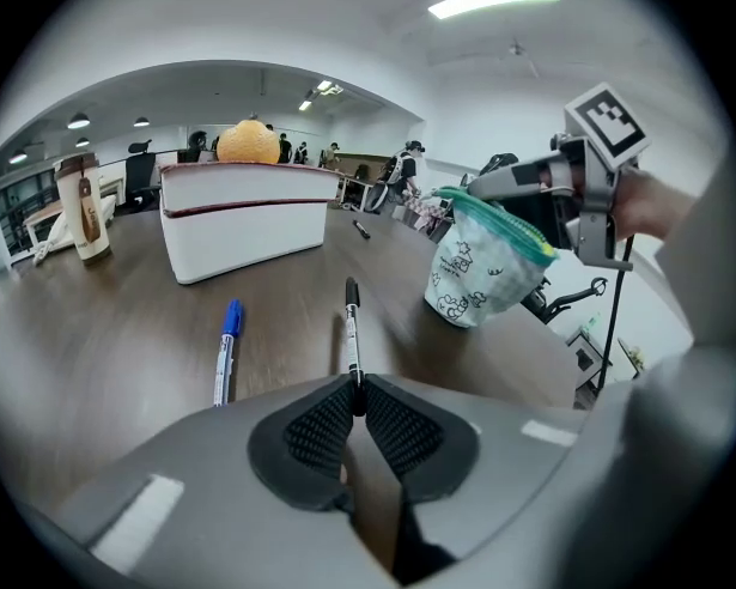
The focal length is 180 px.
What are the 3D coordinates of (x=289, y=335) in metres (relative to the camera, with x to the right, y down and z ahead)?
(-0.077, 0.041, 0.166)

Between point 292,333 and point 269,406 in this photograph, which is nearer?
point 269,406

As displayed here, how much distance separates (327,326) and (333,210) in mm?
556

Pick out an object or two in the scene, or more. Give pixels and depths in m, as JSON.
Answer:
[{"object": "black pen", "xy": [353, 331], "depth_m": 0.139}, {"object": "pouch", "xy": [486, 263], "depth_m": 0.167}]

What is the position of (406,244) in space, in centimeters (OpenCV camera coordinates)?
(10.8, -13.9, 49.0)

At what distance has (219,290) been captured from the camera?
0.182 metres

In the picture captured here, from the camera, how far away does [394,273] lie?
12.89 inches

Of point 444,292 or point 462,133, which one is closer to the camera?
point 444,292

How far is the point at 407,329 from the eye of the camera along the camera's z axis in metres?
0.215

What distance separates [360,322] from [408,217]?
320.7 cm

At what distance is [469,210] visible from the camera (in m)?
0.161

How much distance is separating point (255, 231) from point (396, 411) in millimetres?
265

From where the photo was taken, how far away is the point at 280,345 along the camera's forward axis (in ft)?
0.506

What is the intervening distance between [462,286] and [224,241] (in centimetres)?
30.5

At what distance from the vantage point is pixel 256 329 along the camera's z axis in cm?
15.9

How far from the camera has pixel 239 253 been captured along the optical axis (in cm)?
21.4

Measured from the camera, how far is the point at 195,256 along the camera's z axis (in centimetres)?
16.4

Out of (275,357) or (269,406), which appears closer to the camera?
(269,406)
